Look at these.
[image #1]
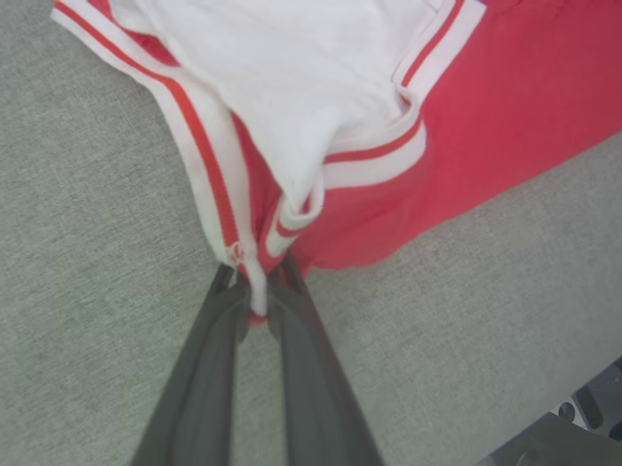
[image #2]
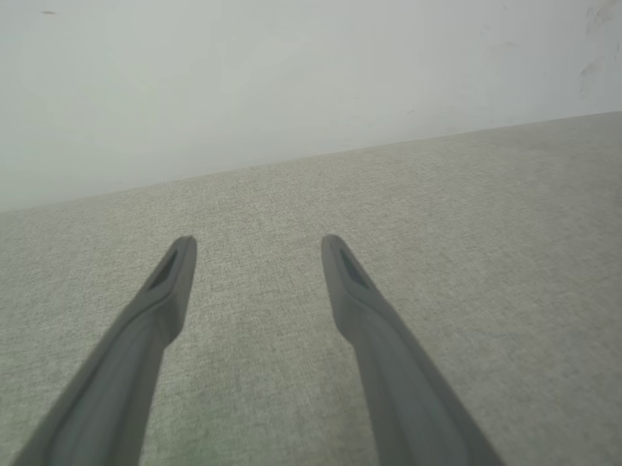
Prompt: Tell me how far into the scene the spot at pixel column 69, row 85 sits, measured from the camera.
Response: ~35.7 cm

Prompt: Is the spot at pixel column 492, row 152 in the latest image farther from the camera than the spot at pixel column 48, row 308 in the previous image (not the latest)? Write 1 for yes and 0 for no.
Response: 1

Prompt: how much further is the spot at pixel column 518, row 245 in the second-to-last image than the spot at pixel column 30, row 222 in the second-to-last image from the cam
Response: ~5.2 cm

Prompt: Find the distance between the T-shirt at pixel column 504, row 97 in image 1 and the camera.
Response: ~15.6 cm

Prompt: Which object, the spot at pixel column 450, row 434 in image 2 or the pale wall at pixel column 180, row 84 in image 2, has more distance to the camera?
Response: The pale wall at pixel column 180, row 84 in image 2

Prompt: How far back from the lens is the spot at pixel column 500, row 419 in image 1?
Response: ~17.8 cm

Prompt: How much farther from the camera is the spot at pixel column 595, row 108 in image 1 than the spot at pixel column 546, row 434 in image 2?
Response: 4.7 cm

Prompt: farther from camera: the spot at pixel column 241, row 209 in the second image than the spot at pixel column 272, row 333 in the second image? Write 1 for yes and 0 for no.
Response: 1

